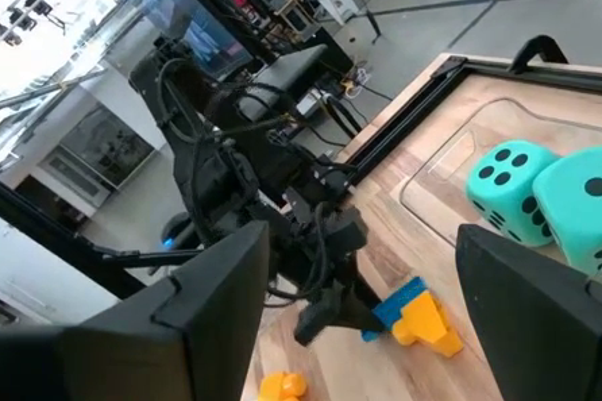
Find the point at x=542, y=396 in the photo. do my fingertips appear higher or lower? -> Higher.
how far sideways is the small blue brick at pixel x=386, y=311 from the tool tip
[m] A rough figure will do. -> Right 0.06 m.
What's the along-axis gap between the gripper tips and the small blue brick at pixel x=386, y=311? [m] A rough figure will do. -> About 0.32 m.
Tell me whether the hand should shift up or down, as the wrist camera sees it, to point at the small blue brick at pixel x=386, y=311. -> Down.
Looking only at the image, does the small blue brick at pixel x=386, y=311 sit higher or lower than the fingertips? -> Lower.
